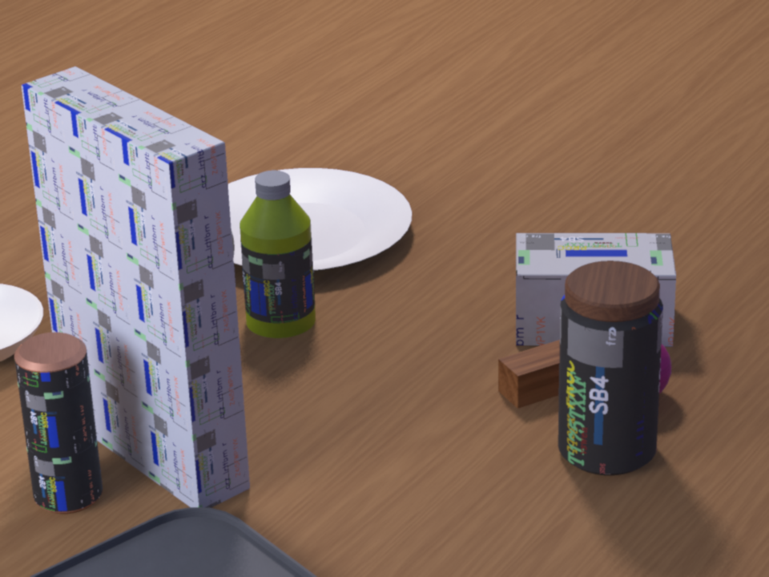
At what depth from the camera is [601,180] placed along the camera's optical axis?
6.649 ft

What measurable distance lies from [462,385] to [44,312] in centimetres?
39.2

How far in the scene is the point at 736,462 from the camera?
1.598 m

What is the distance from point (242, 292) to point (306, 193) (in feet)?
0.604

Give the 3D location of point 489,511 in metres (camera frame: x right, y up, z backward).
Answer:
(0.079, -0.168, -1.551)

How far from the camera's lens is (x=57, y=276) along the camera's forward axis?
63.03 inches

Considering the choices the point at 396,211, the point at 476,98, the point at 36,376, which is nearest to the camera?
the point at 36,376

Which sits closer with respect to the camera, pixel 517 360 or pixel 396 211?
pixel 517 360

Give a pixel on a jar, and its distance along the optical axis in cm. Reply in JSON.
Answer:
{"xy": [609, 367], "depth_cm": 153.2}

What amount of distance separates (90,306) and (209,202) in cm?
17.9

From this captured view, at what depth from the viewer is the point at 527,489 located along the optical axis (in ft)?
5.167

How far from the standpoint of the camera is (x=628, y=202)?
6.512 ft

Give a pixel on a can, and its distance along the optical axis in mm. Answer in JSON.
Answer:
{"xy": [58, 422], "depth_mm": 1518}

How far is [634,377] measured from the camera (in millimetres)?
1540

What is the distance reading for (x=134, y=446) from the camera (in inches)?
63.04

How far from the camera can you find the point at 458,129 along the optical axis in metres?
2.138

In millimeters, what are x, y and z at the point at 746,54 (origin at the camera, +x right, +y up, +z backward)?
(402, 260, -2288)

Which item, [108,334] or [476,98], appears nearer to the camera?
[108,334]

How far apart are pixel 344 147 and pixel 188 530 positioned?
66.5 cm
